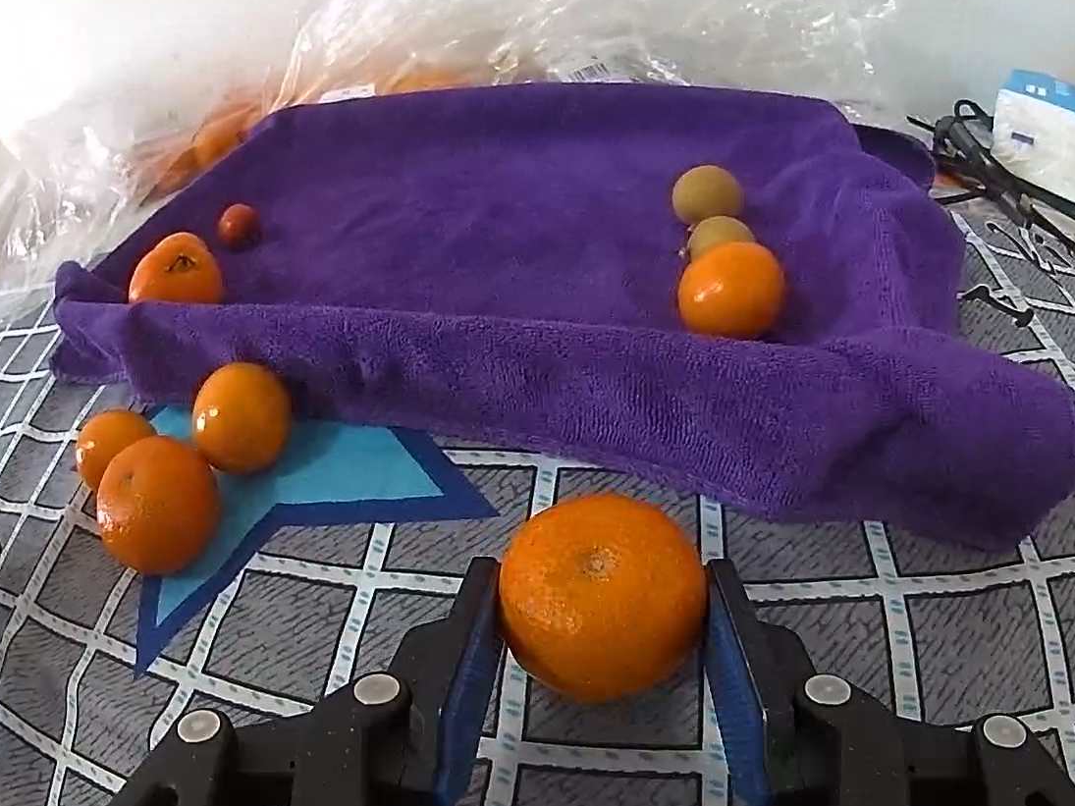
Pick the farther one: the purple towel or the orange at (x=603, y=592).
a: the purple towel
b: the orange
a
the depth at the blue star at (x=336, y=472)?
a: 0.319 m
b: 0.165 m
b
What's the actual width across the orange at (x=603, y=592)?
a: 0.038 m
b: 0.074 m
a
